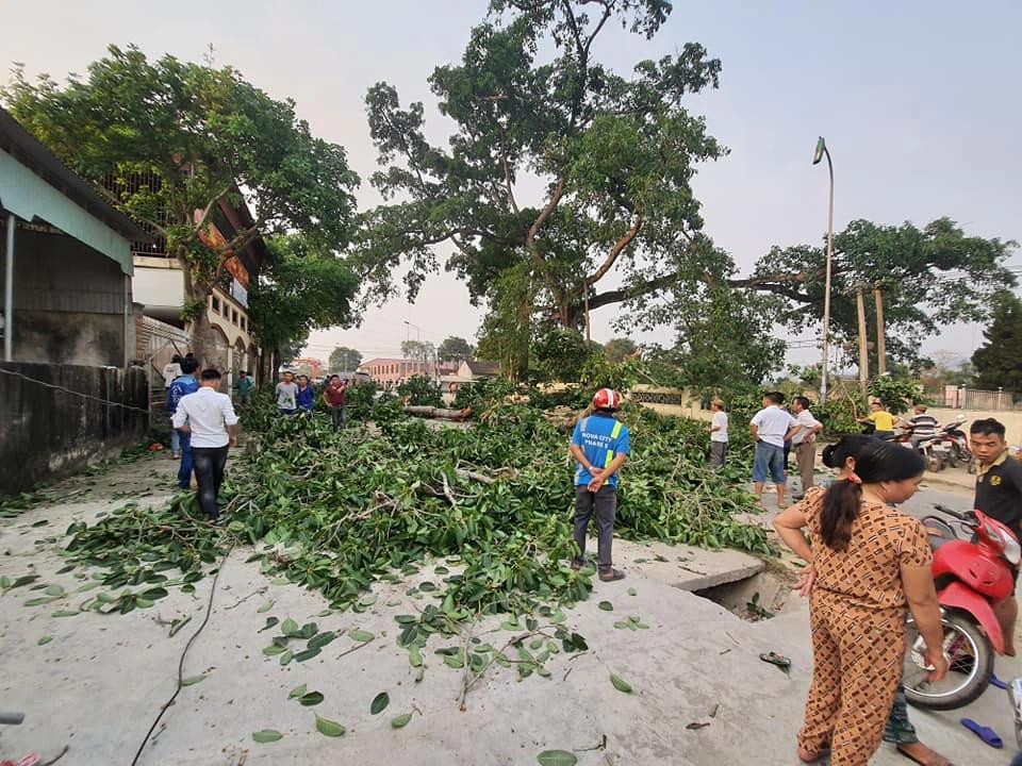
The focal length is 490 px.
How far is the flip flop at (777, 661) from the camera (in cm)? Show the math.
Edge pixels: (760, 653), (790, 668)
True size ≈ 18.5 cm
Size in the image = √((790 − 760)² + (668 − 653)²) = 34 px
Depth = focal length × true size / size in the image = 490 × 18.5 / 34 = 266.6 cm
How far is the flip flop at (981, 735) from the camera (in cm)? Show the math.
Edge pixels: (964, 718), (1002, 748)
True size ≈ 22.4 cm
Size in the image = √((1002 − 964)² + (748 − 718)²) = 48 px
Depth = focal length × true size / size in the image = 490 × 22.4 / 48 = 228.7 cm
